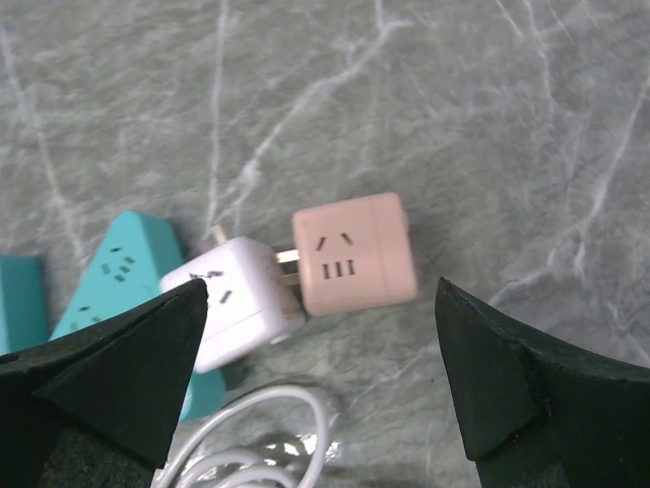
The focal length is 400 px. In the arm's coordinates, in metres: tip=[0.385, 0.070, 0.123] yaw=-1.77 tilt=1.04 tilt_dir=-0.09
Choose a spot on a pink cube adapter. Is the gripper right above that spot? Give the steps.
Pink cube adapter: pixel (353, 254)
Spot straight below the gripper: (342, 294)
Offset right in the picture ≈ 0.006 m
Offset up in the picture ≈ 0.020 m
Picture right, in the arm's axes = (cos(yaw), sin(yaw)) = (cos(-1.77), sin(-1.77)) = (-0.198, -0.980)
Picture up, in the arm's axes = (-sin(yaw), cos(yaw)) = (0.980, -0.198)
Move = offset right × picture right + offset up × picture up = 0.006 × (-0.198, -0.980) + 0.020 × (0.980, -0.198) = (0.018, -0.010) m
Goal = tip + move = (0.385, 0.070) + (0.018, -0.010) = (0.403, 0.060) m
Distance to move = √(0.018² + (-0.010)²) = 0.021 m
Lined up (within 0.02 m)? 0.021 ≥ 0.02, so no
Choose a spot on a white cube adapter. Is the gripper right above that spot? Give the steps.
White cube adapter: pixel (236, 295)
Spot straight below the gripper: (342, 294)
Offset right in the picture ≈ -0.055 m
Offset up in the picture ≈ 0.000 m
Picture right, in the arm's axes = (cos(yaw), sin(yaw)) = (cos(-1.77), sin(-1.77)) = (-0.198, -0.980)
Picture up, in the arm's axes = (-sin(yaw), cos(yaw)) = (0.980, -0.198)
Move = offset right × picture right + offset up × picture up = -0.055 × (-0.198, -0.980) + 0.000 × (0.980, -0.198) = (0.011, 0.054) m
Goal = tip + move = (0.385, 0.070) + (0.011, 0.054) = (0.396, 0.124) m
Distance to move = √(0.011² + 0.054²) = 0.055 m
Lined up (within 0.02 m)? 0.055 ≥ 0.02, so no
